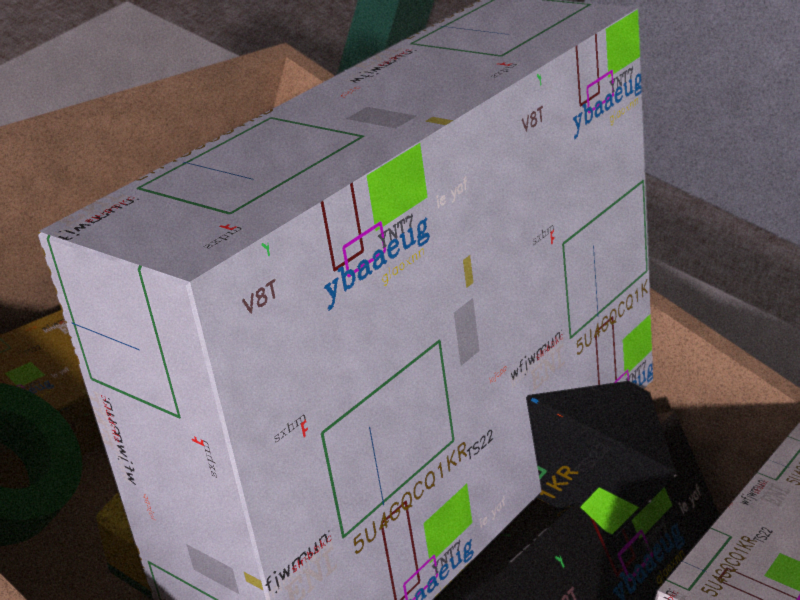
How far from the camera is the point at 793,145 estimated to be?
2048 mm

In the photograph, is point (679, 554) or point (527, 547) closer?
point (527, 547)

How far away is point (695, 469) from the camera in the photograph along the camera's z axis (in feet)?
1.61

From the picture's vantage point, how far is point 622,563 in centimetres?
44.6

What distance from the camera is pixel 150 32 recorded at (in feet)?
2.66

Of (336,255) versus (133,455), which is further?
(133,455)

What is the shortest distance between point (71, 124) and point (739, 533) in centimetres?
29.5

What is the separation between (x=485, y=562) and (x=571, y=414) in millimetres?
57

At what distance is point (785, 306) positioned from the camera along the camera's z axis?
196.8 centimetres

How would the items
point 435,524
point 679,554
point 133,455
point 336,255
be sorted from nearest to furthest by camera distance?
point 336,255
point 133,455
point 435,524
point 679,554

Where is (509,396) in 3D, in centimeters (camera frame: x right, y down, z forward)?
(3.5, 3.1, 40.1)

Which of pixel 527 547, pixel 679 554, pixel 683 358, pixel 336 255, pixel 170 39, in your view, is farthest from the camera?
pixel 170 39

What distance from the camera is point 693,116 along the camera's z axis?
2.09m

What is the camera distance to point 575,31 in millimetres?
395

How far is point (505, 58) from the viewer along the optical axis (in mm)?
382

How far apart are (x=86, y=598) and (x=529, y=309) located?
0.20 meters

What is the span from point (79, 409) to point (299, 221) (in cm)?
22.0

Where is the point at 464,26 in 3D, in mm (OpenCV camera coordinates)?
(22, -91, 415)

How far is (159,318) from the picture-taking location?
11.72 inches

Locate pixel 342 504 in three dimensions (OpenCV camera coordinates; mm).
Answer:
(-16, 57, 346)

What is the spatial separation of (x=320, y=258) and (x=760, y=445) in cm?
25.5

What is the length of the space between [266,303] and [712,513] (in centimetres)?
26.0
